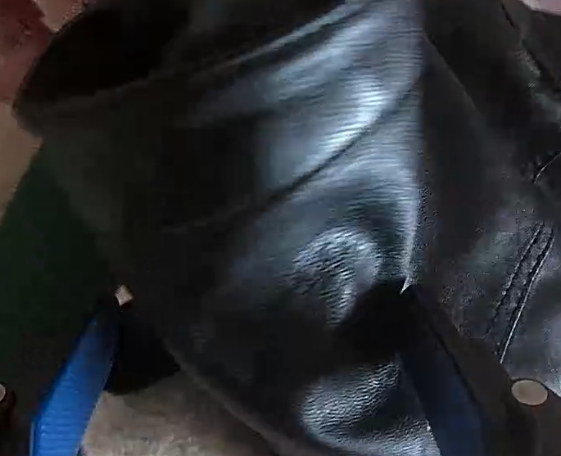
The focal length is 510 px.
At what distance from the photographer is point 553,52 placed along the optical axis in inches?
6.77

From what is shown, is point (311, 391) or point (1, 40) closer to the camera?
point (311, 391)

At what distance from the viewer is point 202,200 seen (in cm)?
8.3

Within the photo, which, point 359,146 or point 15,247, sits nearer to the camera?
point 359,146

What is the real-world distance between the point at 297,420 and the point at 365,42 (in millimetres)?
72

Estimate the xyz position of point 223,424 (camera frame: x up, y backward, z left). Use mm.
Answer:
(-50, -120, 14)

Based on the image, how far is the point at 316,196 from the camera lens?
8.9 cm

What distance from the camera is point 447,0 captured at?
0.588 ft

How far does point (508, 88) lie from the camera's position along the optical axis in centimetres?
16.5

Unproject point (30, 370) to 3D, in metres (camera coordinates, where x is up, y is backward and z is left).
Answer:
(-0.027, -0.082, 0.045)

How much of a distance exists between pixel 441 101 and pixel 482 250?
47 mm

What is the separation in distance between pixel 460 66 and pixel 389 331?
108 mm

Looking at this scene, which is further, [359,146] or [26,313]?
[26,313]

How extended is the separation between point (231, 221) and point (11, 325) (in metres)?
0.130

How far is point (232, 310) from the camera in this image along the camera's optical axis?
0.293 feet

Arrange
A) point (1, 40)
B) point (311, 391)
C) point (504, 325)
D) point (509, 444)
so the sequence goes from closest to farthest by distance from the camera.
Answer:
point (509, 444), point (311, 391), point (504, 325), point (1, 40)

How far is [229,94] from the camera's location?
0.076 m

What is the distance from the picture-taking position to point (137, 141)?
7.9 cm

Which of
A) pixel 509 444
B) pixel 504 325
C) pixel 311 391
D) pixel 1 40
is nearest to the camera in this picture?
pixel 509 444

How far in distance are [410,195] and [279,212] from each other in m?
0.032

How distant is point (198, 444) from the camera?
12.1 cm

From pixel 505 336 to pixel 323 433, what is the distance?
6.7 centimetres

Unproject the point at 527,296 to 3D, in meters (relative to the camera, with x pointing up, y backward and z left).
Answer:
(-0.023, -0.140, -0.075)
